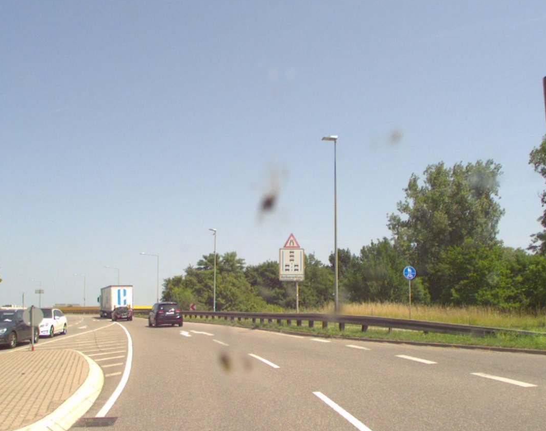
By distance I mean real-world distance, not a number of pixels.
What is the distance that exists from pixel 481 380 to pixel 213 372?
16.5 feet

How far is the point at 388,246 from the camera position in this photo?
227ft

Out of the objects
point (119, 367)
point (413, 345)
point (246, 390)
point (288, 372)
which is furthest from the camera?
point (413, 345)

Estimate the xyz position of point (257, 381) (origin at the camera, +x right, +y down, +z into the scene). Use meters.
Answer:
(-0.31, 2.98, 8.75)

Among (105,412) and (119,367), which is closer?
(105,412)

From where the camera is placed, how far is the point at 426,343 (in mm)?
14025

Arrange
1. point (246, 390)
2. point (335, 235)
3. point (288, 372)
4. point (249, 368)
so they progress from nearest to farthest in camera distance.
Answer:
1. point (246, 390)
2. point (288, 372)
3. point (249, 368)
4. point (335, 235)

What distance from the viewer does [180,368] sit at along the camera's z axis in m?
10.8

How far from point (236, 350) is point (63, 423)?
886 centimetres

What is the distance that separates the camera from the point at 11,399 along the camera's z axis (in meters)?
6.63

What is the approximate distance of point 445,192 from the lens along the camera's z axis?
250 ft

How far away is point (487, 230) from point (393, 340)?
7022 centimetres

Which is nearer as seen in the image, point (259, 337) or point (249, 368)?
point (249, 368)

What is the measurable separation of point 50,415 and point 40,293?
176ft

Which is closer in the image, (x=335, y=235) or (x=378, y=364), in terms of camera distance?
(x=378, y=364)

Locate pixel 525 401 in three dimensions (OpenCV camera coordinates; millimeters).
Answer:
(3408, 2514, 6718)

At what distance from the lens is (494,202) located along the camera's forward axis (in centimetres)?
8179

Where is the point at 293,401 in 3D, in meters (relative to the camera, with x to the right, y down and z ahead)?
(0.29, 2.67, 6.94)

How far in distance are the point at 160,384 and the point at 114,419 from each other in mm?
2655

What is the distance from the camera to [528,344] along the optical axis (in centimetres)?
1217

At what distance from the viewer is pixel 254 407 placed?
6.63 metres

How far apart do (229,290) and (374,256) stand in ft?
75.5

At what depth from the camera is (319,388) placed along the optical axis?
25.9 feet
